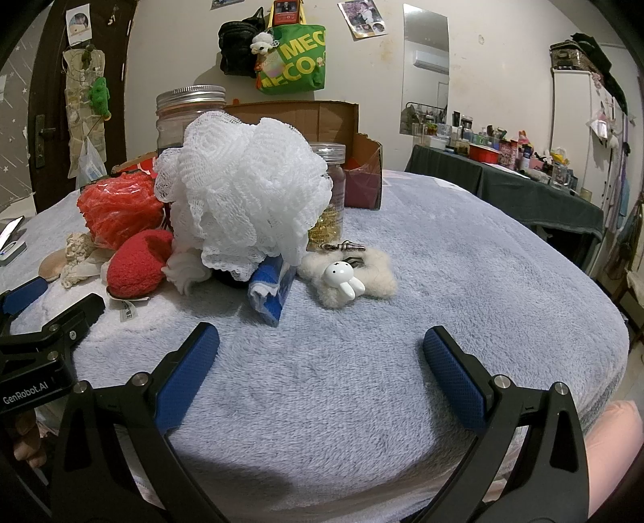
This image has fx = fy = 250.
The offset in depth of the blanket located at (x=462, y=281) relative to the white bath pouf located at (x=245, y=197) is 59 mm.
From the viewpoint of this photo, the blue folded cloth located at (x=271, y=290) is 110 mm away.
Looking at the spot at pixel (x=429, y=104) and the red fuzzy pouch located at (x=139, y=265), what sits nearer the lens is the red fuzzy pouch located at (x=139, y=265).
Measured from the camera, the spot at pixel (x=359, y=285) is 127 mm away.
The distance from the blanket located at (x=462, y=281) to the furry rabbit keychain located at (x=347, y=277) is 88 mm.
